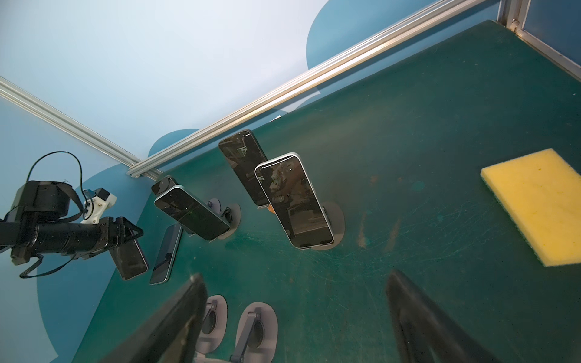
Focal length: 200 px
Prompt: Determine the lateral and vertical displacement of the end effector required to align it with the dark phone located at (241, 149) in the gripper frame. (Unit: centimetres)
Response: Move 8.6 centimetres left and 4.8 centimetres down.

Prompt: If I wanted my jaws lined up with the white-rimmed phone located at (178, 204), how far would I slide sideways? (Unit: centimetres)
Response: Something like 21.7 centimetres left.

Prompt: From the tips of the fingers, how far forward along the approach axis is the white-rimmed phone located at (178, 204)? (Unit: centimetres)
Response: It's 26.2 centimetres.

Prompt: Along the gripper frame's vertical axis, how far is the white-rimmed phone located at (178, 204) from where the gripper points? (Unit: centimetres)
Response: It's 15.3 centimetres down.

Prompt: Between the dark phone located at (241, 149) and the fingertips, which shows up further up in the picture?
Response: The dark phone located at (241, 149) is further up in the picture.

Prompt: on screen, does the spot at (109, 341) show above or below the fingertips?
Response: The spot at (109, 341) appears below the fingertips in the photo.

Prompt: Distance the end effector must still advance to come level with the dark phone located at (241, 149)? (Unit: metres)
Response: Estimated 0.270 metres.

